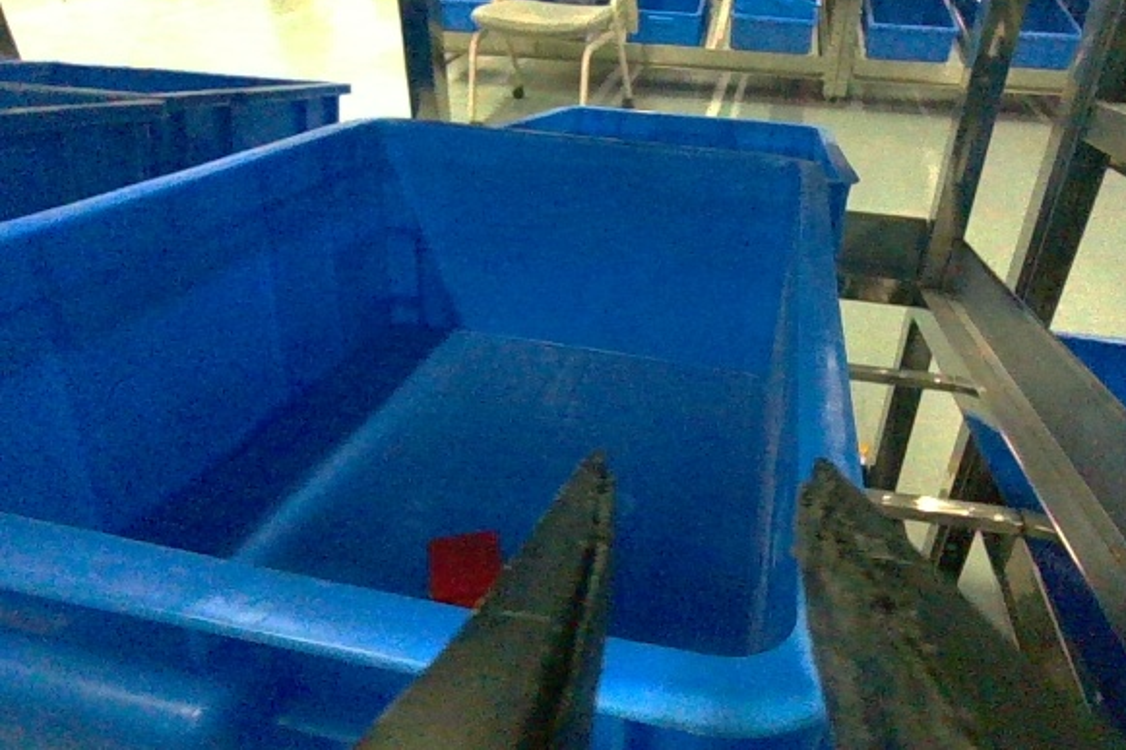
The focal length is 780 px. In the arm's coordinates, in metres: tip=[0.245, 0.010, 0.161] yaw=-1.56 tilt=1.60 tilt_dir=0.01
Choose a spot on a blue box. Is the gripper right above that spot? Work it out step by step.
Blue box: pixel (295, 363)
Going straight down, the gripper lands at: (685, 715)
Error right in the picture ≈ -0.224 m
Error up in the picture ≈ 0.329 m
Picture right, in the arm's axes = (cos(yaw), sin(yaw)) = (cos(-1.56), sin(-1.56)) = (0.011, -1.000)
Picture up, in the arm's axes = (-sin(yaw), cos(yaw)) = (1.000, 0.011)
Move = error right × picture right + error up × picture up = -0.224 × (0.011, -1.000) + 0.329 × (1.000, 0.011) = (0.327, 0.228) m
Goal = tip + move = (0.245, 0.010) + (0.327, 0.228) = (0.572, 0.238) m
Distance to move = √(0.327² + 0.228²) = 0.399 m
Lined up (within 0.02 m)? 0.399 ≥ 0.02, so no
